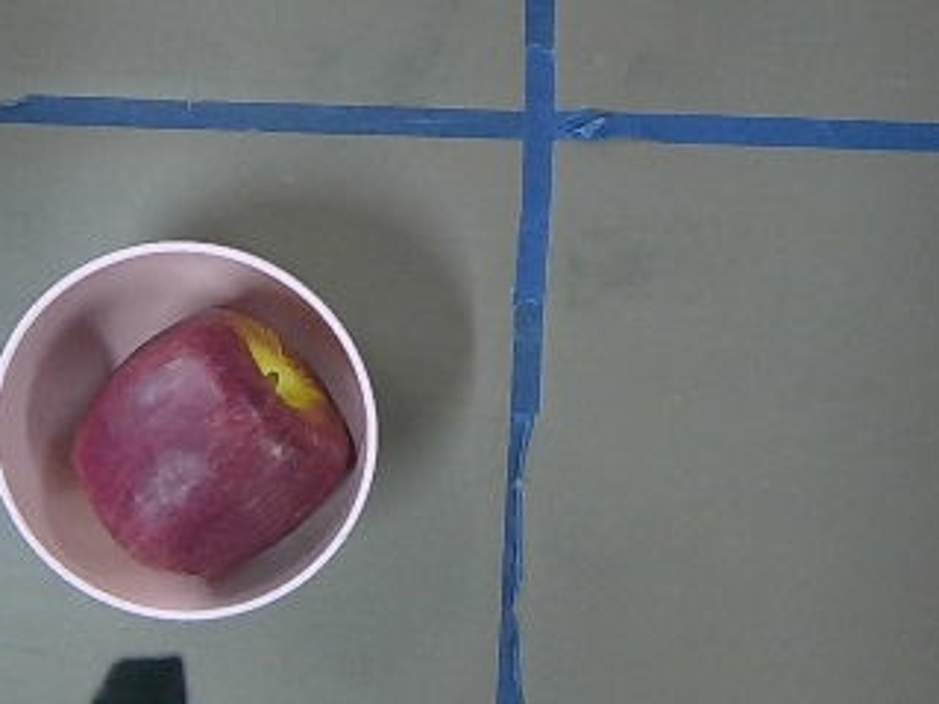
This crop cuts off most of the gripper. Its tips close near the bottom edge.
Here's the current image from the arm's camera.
Must the end effector translate rightward to align with the apple?
No
if the hand moves 4.5 in straight ahead, does it still fall short of the apple
Yes
